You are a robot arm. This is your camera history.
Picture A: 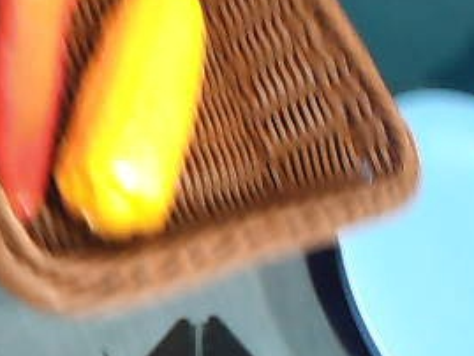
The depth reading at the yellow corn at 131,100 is 30 cm.
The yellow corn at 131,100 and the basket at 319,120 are 10 cm apart.
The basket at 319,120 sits 37 cm from the camera.
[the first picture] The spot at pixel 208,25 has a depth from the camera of 40 cm.
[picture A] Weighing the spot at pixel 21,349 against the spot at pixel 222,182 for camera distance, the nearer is the spot at pixel 21,349.
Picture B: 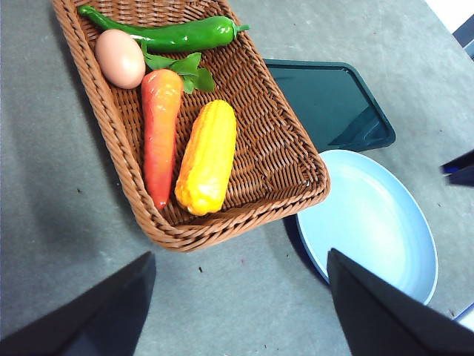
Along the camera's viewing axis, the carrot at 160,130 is 31 cm out.
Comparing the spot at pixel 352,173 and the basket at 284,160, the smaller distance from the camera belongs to the basket at 284,160.
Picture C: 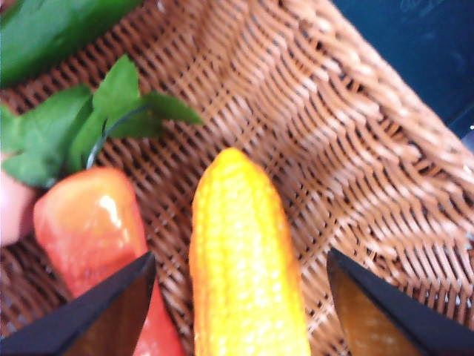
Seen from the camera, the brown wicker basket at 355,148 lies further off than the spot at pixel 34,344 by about 8 cm.
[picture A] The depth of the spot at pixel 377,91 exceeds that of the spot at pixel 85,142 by 7 cm.
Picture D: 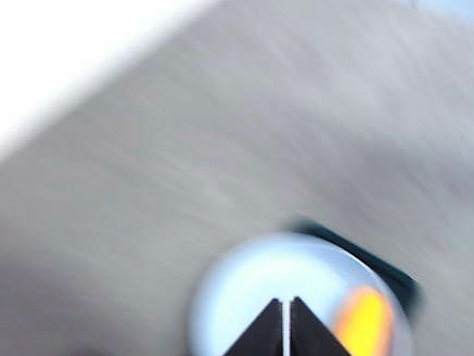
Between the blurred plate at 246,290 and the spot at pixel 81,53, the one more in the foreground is the blurred plate at 246,290.
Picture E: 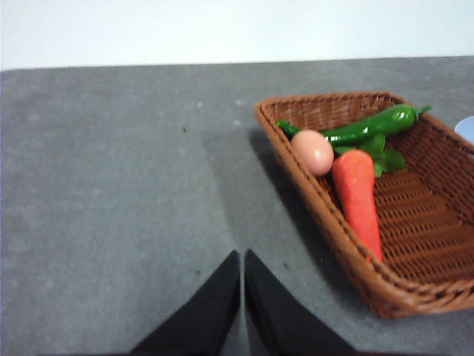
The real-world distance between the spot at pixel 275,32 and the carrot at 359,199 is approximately 53 cm.
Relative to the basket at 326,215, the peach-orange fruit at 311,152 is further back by 10 cm.
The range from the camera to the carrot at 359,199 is 30 cm.
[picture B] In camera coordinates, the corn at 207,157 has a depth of 29 cm.
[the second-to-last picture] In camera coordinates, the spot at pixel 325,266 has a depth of 56 cm.
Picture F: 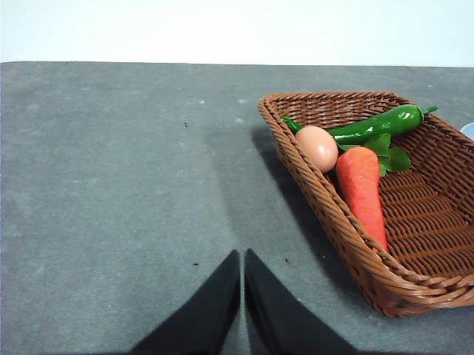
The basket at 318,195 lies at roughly 26 cm from the camera.
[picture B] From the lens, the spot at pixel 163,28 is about 38 cm away.
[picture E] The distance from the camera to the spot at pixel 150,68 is 69 cm.
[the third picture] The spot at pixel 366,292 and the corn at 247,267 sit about 5 cm from each other.
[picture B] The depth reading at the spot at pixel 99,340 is 8 cm.
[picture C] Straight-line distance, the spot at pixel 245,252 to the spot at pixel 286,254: 2 cm.
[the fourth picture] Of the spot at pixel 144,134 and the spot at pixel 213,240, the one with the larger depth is the spot at pixel 144,134.
